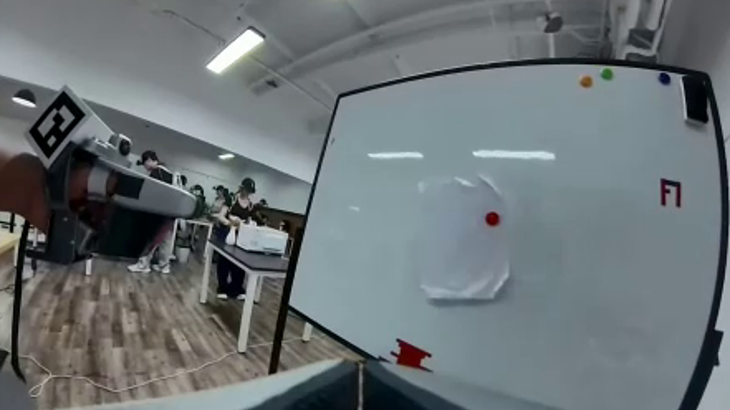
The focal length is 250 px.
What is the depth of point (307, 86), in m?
4.027
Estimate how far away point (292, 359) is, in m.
2.058
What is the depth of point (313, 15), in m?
2.510
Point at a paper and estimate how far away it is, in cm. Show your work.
Position in the image: (464, 250)
Edges: (414, 238), (509, 238)
Size in pixels = 509 - 414 = 95 px
True size ≈ 23.4 cm
Depth = focal length · true size / size in pixels = 250 · 23.4 / 95 = 61.6 cm
